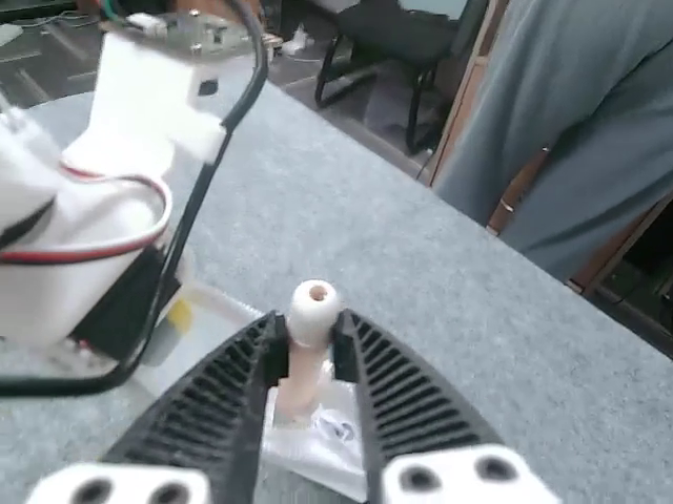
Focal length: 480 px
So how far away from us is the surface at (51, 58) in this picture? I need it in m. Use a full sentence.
Measured from the camera, the surface at (51, 58) is 1.754 metres away.
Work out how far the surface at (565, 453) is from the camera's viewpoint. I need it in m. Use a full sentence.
From where the picture was taken, the surface at (565, 453) is about 0.358 metres away.
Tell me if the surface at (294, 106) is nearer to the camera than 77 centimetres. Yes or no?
yes
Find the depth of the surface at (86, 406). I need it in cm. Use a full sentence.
Looking through the camera, the surface at (86, 406) is about 31.8 centimetres away.
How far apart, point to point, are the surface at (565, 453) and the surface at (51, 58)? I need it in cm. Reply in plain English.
Straight-line distance, the surface at (565, 453) to the surface at (51, 58): 202.8 centimetres.
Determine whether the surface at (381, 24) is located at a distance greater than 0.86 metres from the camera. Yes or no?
yes
